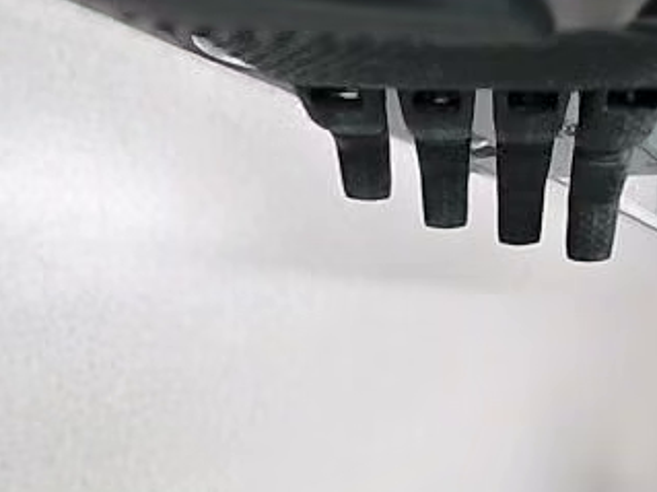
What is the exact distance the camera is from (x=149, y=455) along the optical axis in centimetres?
79.5

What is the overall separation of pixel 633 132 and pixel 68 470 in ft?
2.444

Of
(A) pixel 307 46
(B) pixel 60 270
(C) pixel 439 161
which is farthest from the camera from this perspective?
(B) pixel 60 270

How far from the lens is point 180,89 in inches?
32.37

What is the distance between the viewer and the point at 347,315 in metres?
1.038

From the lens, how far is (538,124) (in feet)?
0.382

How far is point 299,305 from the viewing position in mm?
963

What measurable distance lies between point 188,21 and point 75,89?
727 mm

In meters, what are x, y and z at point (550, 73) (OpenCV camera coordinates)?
(0.027, -0.022, 0.075)

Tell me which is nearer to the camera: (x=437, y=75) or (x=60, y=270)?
(x=437, y=75)

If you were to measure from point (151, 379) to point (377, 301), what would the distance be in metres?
0.417

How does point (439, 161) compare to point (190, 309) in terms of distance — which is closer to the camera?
point (439, 161)

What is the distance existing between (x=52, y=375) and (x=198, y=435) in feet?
0.651

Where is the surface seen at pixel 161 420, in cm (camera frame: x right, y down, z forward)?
(-19.4, 21.2, 80.7)

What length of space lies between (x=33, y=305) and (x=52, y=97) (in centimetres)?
21.1

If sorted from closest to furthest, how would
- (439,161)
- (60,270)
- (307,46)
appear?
(307,46) < (439,161) < (60,270)

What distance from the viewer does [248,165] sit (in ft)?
2.933

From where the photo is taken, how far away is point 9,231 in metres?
0.695

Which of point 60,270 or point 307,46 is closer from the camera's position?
point 307,46

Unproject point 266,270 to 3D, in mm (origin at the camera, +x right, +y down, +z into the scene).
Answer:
(-82, 36, 920)

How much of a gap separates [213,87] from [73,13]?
0.170 meters

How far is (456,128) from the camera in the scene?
0.133 meters

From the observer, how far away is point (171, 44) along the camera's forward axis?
81.3 centimetres
